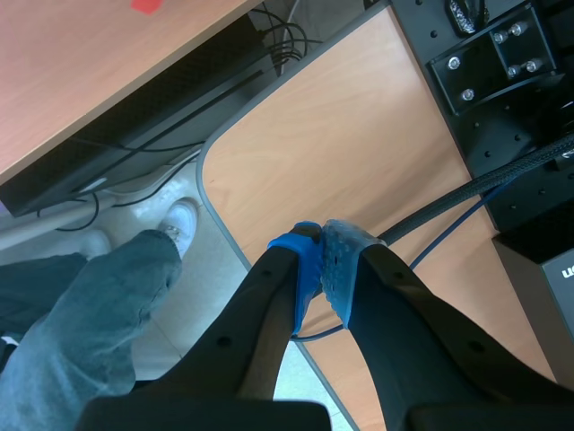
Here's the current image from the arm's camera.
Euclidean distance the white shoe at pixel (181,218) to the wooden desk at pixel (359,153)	83.7 centimetres
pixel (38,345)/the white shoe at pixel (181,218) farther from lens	the white shoe at pixel (181,218)
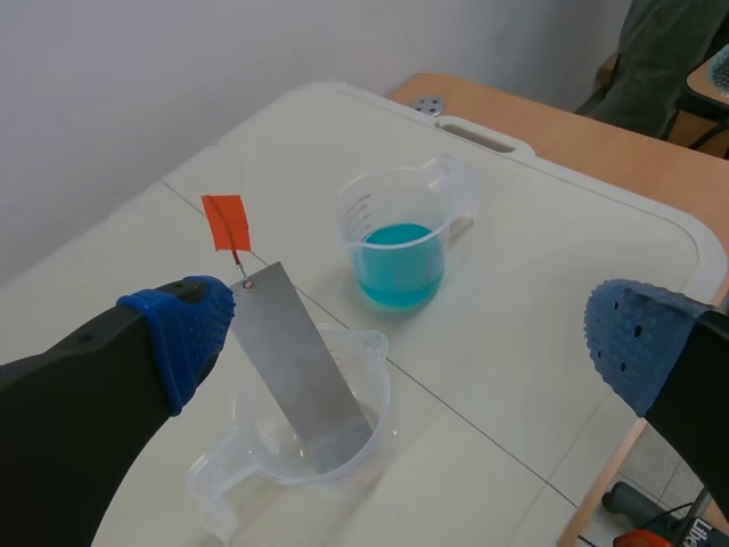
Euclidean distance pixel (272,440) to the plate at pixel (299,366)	5.0 centimetres
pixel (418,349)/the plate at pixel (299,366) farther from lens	pixel (418,349)
